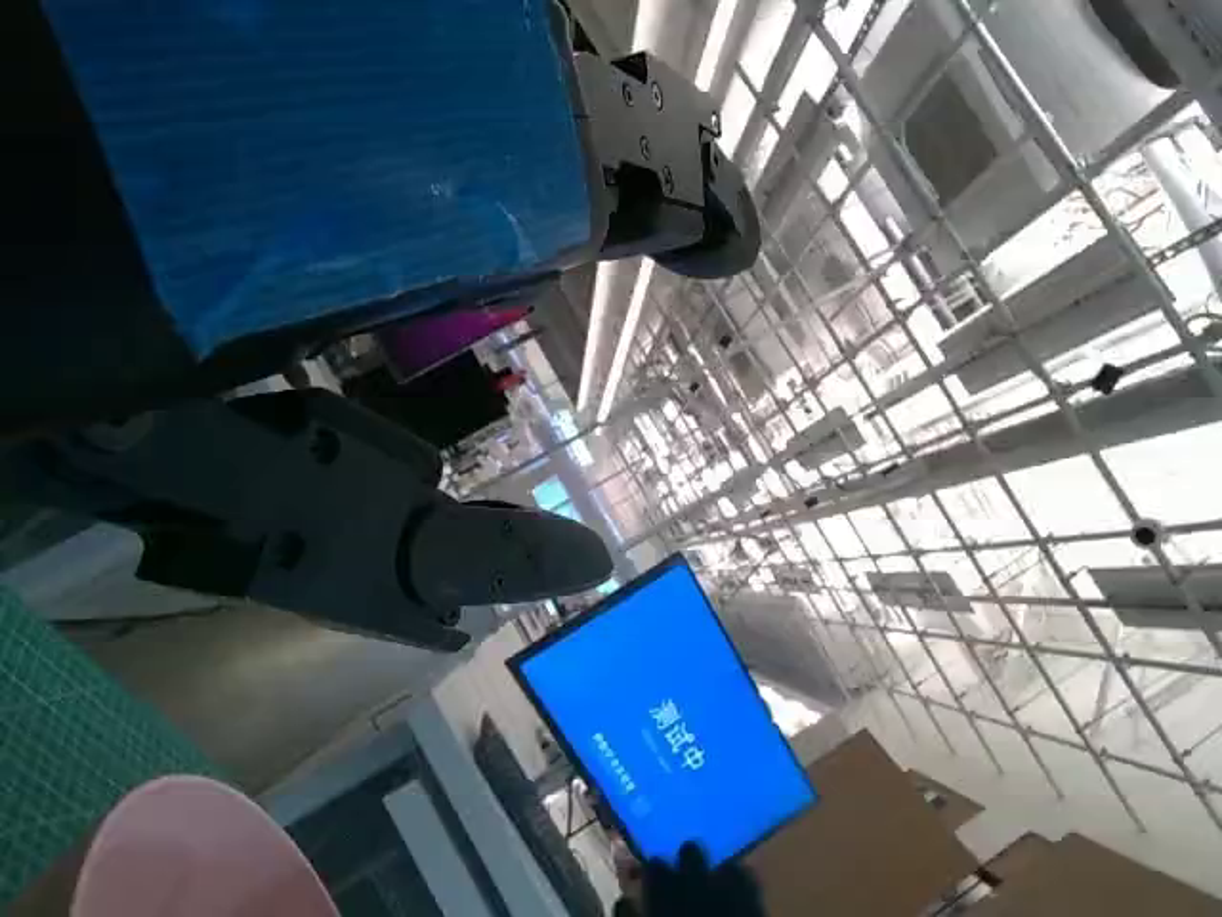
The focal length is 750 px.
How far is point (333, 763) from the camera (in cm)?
111.5
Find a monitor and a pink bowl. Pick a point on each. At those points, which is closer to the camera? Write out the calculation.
Monitor: pixel (642, 688), depth ≈ 113.5 cm
Pink bowl: pixel (184, 849), depth ≈ 32.2 cm
Depths: 32.2 < 113.5
Answer: pink bowl
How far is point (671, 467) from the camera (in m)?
6.004
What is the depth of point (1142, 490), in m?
3.101
